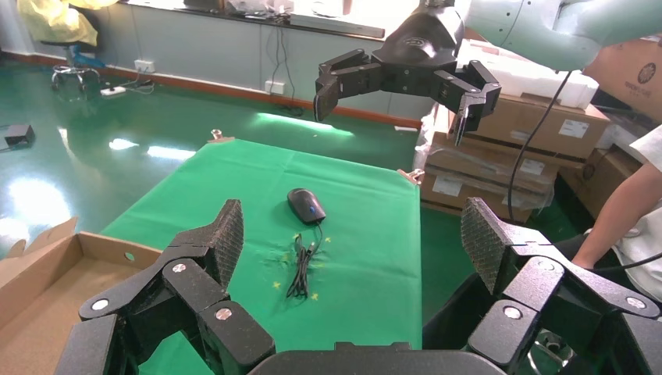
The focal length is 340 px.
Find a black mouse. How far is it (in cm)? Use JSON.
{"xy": [305, 205], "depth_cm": 72.8}
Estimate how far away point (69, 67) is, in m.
3.072
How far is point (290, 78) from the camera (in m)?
3.012
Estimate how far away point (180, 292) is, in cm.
9.4
